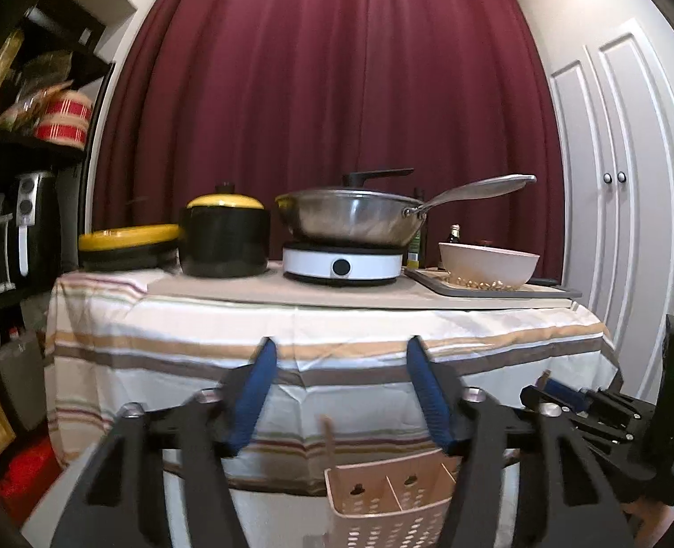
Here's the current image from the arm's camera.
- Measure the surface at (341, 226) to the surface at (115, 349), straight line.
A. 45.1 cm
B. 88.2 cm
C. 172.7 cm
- A.
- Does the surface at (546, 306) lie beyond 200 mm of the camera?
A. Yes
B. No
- A.
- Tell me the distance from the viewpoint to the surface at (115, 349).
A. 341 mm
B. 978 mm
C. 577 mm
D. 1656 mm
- A.
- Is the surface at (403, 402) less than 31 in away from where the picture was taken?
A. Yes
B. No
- A.
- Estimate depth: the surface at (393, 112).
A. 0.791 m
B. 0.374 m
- A.
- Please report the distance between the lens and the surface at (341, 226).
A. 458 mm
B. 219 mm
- A.
